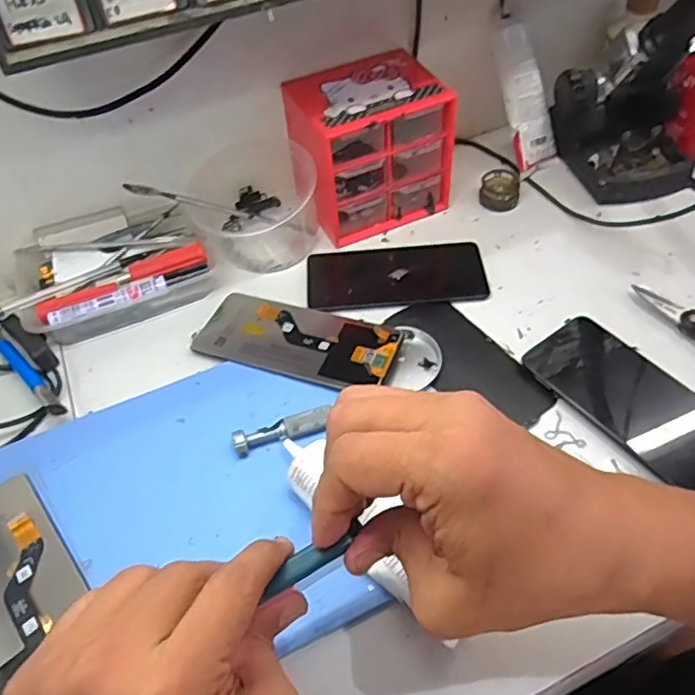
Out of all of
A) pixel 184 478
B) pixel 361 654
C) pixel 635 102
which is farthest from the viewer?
pixel 635 102

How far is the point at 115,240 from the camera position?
55.8 cm

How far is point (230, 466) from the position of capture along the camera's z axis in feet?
1.407

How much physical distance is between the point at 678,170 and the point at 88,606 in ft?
1.975

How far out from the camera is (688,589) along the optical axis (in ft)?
0.741

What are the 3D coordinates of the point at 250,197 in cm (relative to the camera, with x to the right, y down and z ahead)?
(-9.6, -14.8, 60.2)

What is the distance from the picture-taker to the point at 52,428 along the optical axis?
0.462 meters

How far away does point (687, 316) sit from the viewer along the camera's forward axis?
18.88 inches

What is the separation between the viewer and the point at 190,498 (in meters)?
0.415

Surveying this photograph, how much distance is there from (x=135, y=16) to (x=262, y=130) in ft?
0.738

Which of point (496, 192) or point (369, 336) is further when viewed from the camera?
point (496, 192)

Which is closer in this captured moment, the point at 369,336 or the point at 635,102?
the point at 369,336

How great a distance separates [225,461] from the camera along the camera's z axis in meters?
0.431

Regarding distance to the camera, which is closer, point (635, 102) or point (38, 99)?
point (38, 99)

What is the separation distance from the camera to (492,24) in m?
0.589

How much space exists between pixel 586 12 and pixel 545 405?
1.468 feet

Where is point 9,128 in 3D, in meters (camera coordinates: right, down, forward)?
(-0.284, -0.183, 0.510)

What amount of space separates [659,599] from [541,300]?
1.071 ft

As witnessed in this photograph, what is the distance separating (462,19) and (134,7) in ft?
1.154

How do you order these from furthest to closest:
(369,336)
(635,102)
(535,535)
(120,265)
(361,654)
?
1. (635,102)
2. (120,265)
3. (369,336)
4. (361,654)
5. (535,535)

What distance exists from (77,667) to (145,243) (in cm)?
41.9

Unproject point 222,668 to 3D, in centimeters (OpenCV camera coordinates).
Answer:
(-4.4, 11.2, 21.2)

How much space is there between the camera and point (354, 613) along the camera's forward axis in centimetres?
36.2
